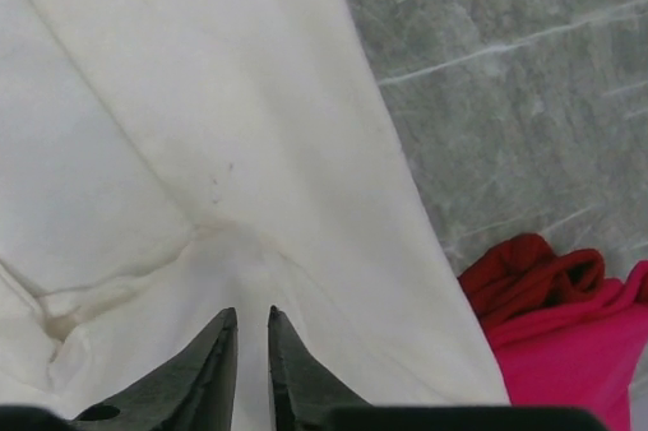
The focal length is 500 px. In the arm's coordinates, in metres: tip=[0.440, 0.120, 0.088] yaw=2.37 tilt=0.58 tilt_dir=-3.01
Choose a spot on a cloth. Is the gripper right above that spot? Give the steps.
Cloth: at (569, 330)
Where the gripper would land: (194, 239)
Error right in the picture ≈ 0.191 m
Error up in the picture ≈ -0.067 m
Picture right, in the arm's axes = (cos(yaw), sin(yaw)) = (cos(2.37), sin(2.37)) = (-0.717, 0.697)
Picture up, in the arm's axes = (-sin(yaw), cos(yaw)) = (-0.697, -0.717)
Move = error right × picture right + error up × picture up = 0.191 × (-0.717, 0.697) + (-0.067) × (-0.697, -0.717) = (-0.090, 0.181) m
New position = tip + move = (0.440, 0.120) + (-0.090, 0.181) = (0.350, 0.301) m
Distance to move = √((-0.090)² + 0.181²) = 0.202 m
Lined up (within 0.02 m)? 0.202 ≥ 0.02, so no
